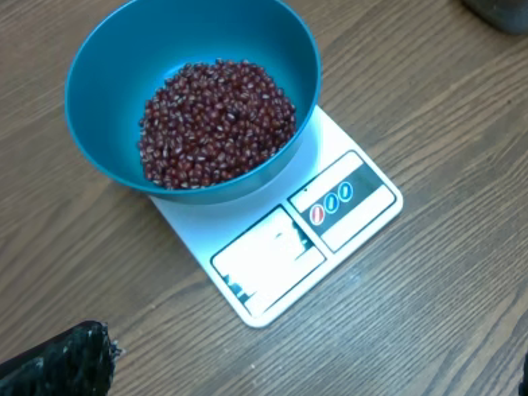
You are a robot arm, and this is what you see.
> How distant is the bowl at 107,70 from the gripper fingertips? Measure in centimeters.
Right now, the bowl at 107,70 is 29.3 cm from the gripper tips.
> In this picture, how far from the camera is the scale at 283,252? Measure in centimeters.
From where the picture was taken, the scale at 283,252 is about 32.4 cm away.
> Based on this wrist cam shot, is the scale at 283,252 left of where the TCP is now? True or false?
True
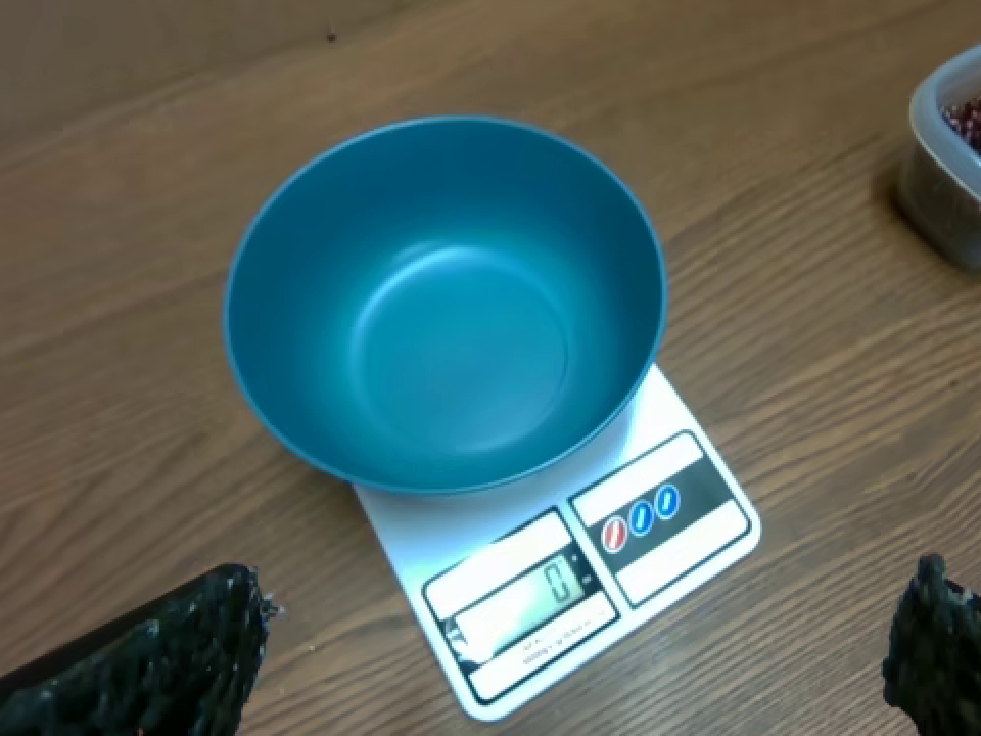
> How distant is the empty blue bowl at 444,307 from the gripper fingertips? Measure in centimeters.
Right now, the empty blue bowl at 444,307 is 24.1 cm from the gripper tips.
> In this picture, how far from the camera is the white scale at 608,563? Measure in centimeters.
From where the picture was taken, the white scale at 608,563 is about 29.2 cm away.
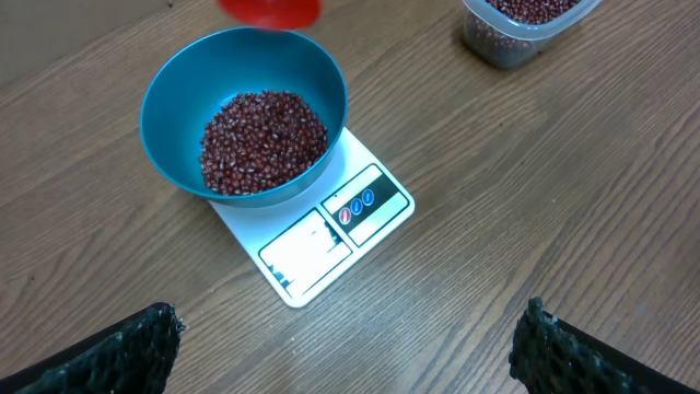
> How distant is the scale at 327,236 from the gripper fingertips? Measure in centimeters.
Right now, the scale at 327,236 is 23.3 cm from the gripper tips.
> In this picture, how far from the camera is the tub at 525,26? Measure in centimeters.
From where the picture was taken, the tub at 525,26 is about 35.3 cm away.
